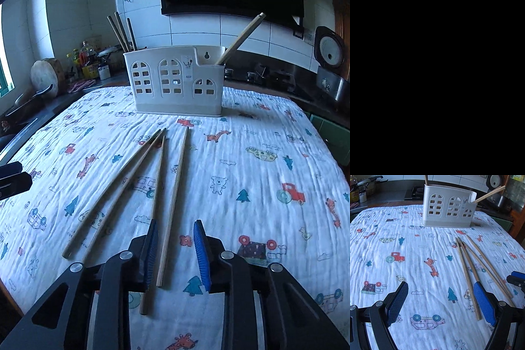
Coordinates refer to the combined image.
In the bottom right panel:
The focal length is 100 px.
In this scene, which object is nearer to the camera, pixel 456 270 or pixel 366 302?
pixel 366 302

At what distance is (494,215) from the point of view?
2.485 ft

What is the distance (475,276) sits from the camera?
214mm

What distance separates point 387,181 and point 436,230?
3.257 ft

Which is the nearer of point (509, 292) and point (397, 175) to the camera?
point (509, 292)

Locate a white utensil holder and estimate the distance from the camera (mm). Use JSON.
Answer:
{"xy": [448, 209], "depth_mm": 298}

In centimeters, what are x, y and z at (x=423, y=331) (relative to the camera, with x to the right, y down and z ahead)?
(-2.3, 11.0, 13.4)

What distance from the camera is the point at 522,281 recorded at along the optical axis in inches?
5.89

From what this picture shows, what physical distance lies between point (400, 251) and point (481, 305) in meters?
0.215

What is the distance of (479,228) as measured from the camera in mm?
397

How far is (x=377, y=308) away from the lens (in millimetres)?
66

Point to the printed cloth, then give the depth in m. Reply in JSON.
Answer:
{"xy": [382, 265], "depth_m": 0.205}

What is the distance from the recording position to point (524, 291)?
13.1cm

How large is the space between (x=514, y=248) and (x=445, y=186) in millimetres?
369

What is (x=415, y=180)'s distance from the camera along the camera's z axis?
800 millimetres

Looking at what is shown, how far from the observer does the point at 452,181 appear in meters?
0.891

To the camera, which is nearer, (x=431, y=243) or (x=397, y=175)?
(x=431, y=243)

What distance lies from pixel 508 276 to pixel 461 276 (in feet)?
0.358

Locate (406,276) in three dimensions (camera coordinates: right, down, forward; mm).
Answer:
(-63, 29, 197)
